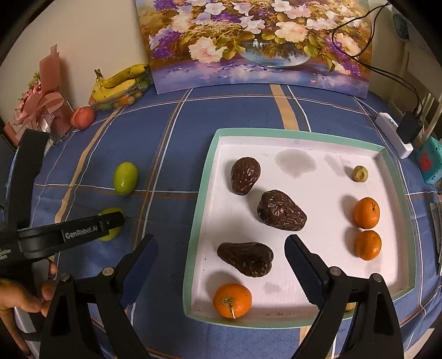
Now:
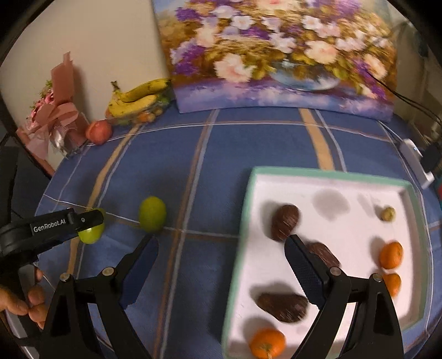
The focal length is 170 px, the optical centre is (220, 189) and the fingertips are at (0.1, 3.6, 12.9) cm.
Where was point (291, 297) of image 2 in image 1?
[253, 247]
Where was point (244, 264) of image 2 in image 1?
[206, 217]
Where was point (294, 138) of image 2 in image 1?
[262, 108]
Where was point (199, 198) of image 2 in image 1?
[169, 163]
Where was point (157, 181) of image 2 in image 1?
[132, 151]
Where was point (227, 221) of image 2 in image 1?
[193, 180]
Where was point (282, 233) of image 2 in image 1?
[243, 185]
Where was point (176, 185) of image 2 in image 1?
[149, 153]
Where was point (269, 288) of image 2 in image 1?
[232, 241]
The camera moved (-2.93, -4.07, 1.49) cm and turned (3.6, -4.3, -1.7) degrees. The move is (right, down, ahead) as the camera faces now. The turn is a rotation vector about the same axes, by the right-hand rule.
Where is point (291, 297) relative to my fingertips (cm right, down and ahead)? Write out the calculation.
In image 1: (253, 247)
Lens distortion: too large to triangulate
Estimated depth ≈ 12.7 cm
Right of the camera ≈ 6.7 cm
Down from the camera ≈ 10.3 cm
From the fingertips = (right, down, depth) − fingertips = (6.7, 10.3, 12.7) − (0.1, 3.6, 12.9) = (6.6, 6.7, -0.2) cm
Is that point where the fingertips would close? no
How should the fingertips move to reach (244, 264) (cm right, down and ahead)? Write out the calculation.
In image 1: (206, 217)
Lens distortion: too large to triangulate
Estimated depth ≈ 17.6 cm
Right of the camera ≈ 2.7 cm
Down from the camera ≈ 8.4 cm
From the fingertips = (right, down, depth) − fingertips = (2.7, 8.4, 17.6) − (0.1, 3.6, 12.9) = (2.6, 4.8, 4.7) cm
Is that point where the fingertips would close? no
